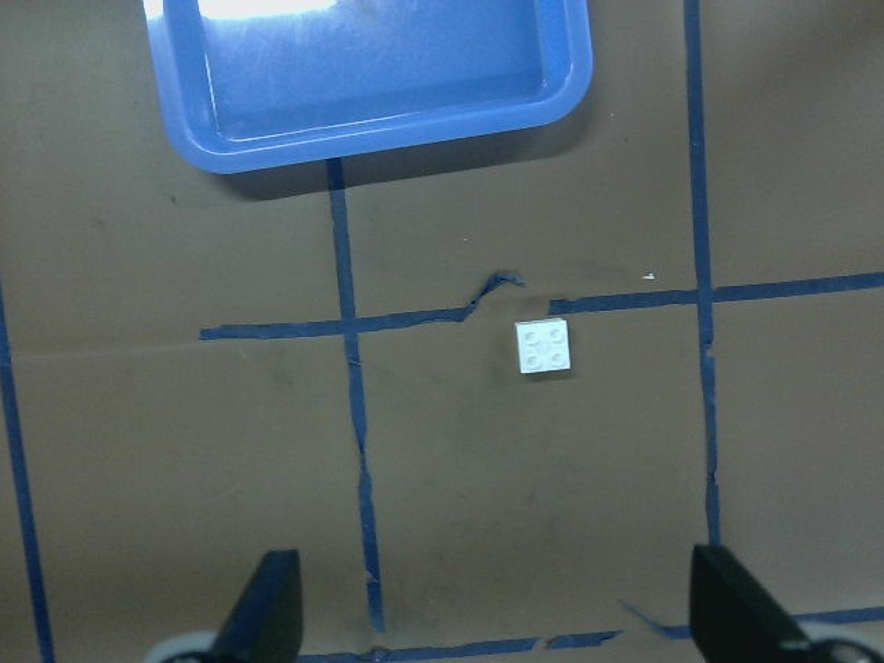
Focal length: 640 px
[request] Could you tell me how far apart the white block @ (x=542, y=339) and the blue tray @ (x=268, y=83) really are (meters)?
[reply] 0.245 meters
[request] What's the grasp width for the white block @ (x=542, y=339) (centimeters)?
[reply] 3.2 centimeters
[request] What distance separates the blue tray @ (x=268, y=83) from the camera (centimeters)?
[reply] 42.1 centimeters
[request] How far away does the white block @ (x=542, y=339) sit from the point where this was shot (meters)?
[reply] 0.416 meters
